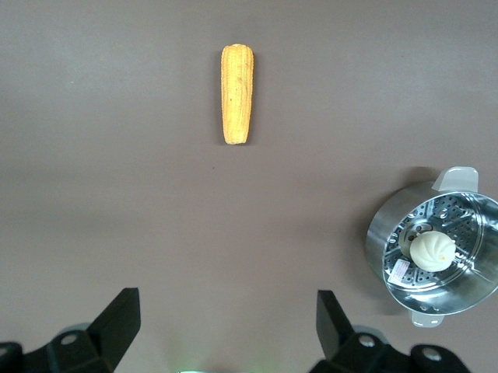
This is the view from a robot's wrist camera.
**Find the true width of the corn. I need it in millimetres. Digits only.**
47

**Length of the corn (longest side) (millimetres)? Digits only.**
152

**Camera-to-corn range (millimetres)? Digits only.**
462

